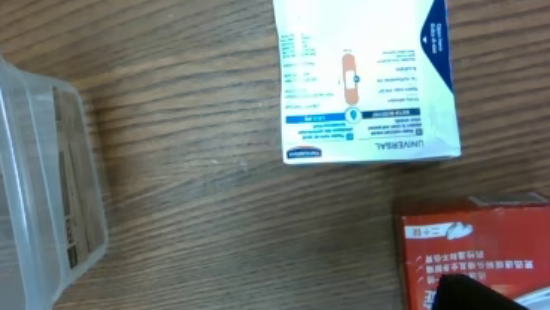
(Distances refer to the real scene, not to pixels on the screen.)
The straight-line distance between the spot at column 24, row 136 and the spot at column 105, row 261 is 12.0 cm.
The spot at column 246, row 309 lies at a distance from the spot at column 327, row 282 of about 4.9 cm.
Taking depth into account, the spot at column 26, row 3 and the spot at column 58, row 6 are 2.3 cm apart.
